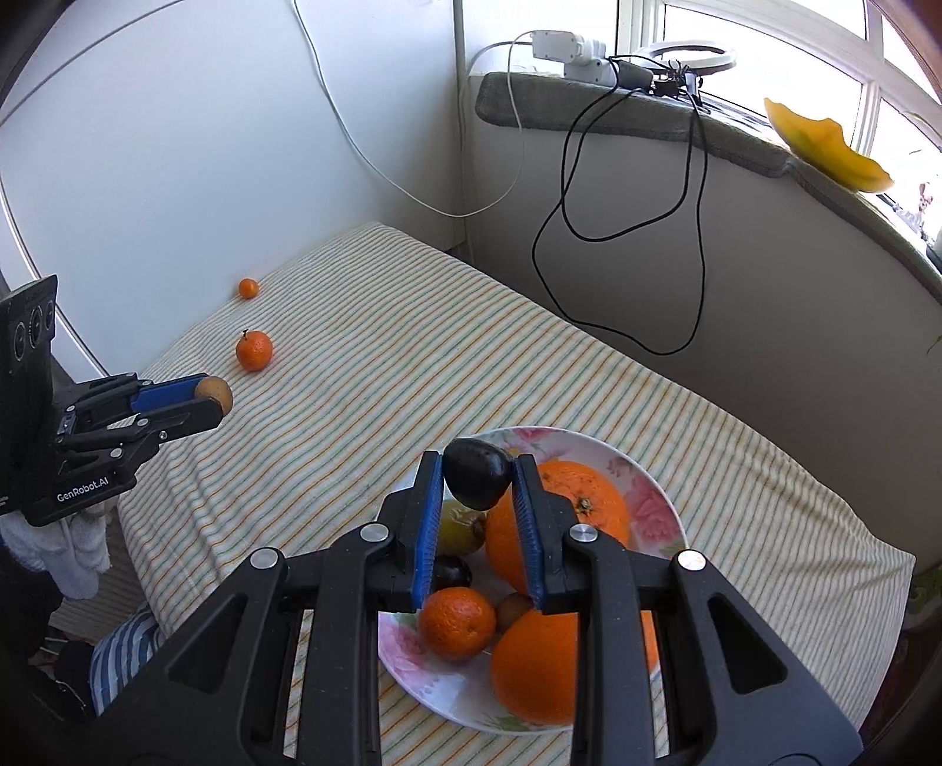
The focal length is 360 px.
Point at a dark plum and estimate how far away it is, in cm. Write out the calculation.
Pixel: (476, 472)
Endpoints: (443, 455), (506, 490)
Size in the image = √((506 − 443)² + (490 − 455)²) = 72 px
Physical size ≈ 2.4 cm
Depth = focal length × physical size / size in the image = 360 × 2.4 / 72 = 12.0 cm
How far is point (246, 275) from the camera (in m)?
0.39
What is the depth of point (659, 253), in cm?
39.1
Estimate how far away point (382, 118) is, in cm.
39.2
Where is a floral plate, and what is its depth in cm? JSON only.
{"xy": [654, 501], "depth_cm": 18.3}
